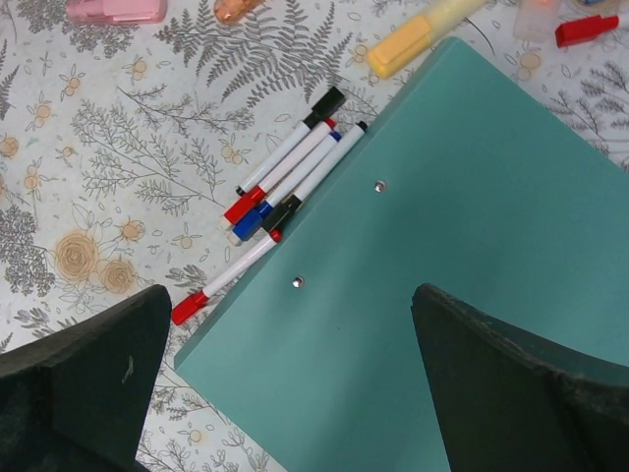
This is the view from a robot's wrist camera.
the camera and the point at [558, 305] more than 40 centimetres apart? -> no
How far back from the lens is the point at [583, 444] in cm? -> The point at [583, 444] sits about 6.4 centimetres away.
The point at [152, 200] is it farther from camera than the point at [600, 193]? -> yes
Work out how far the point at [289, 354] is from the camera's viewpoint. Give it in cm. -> About 30.0 centimetres from the camera.
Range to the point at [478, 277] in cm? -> 29.2 centimetres.
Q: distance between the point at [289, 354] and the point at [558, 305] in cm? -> Somewhere around 18.4 centimetres.
